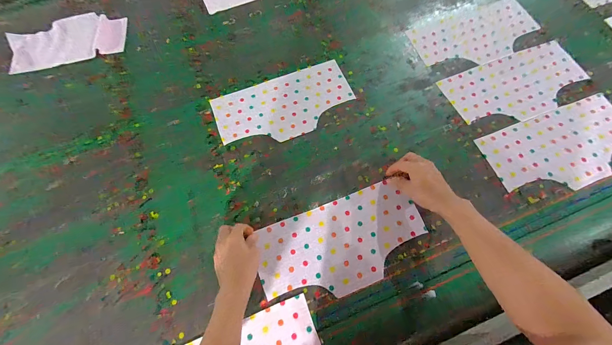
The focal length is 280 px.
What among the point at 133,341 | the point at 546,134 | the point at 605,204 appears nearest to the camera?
the point at 133,341

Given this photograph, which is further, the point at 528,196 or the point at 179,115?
the point at 179,115

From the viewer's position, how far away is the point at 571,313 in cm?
33.6

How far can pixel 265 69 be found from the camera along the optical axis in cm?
69.5

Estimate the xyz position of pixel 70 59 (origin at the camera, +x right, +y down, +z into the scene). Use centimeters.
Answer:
(-61.9, -29.6, 73.8)

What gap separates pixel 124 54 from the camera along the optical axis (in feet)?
2.438

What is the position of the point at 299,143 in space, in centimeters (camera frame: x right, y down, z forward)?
(-1.5, -6.4, 62.2)

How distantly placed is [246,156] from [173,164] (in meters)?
0.158

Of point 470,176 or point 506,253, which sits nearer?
point 506,253

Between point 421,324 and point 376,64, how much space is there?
57.1 cm

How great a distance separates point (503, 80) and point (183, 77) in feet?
2.537

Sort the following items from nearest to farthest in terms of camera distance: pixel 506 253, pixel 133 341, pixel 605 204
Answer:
pixel 506 253 < pixel 133 341 < pixel 605 204

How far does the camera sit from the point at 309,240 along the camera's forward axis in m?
0.541

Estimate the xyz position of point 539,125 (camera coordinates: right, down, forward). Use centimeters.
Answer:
(51.2, -10.2, 61.5)

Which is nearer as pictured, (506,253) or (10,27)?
(506,253)

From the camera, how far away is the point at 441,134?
626 millimetres

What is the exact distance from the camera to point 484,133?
616mm

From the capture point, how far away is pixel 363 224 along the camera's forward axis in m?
0.552

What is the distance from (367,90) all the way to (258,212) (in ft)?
1.243

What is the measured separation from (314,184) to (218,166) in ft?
0.691

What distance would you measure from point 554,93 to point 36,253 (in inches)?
45.76

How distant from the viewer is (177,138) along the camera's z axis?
63.8cm

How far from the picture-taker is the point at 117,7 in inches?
31.00
